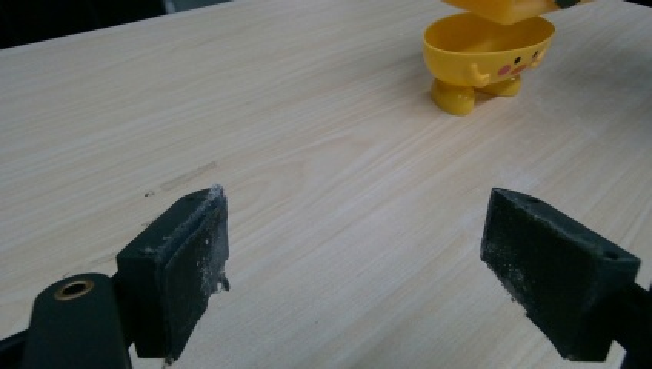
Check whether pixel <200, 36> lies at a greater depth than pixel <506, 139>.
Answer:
yes
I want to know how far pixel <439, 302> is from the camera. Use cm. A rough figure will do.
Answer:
18 centimetres
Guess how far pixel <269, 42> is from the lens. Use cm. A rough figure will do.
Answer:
38 centimetres
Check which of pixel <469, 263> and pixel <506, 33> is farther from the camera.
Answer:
pixel <506, 33>
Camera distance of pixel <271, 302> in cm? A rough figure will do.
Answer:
18 centimetres
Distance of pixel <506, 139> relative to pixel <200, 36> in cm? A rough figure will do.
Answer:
35 centimetres
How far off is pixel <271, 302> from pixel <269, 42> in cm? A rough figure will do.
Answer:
31 centimetres
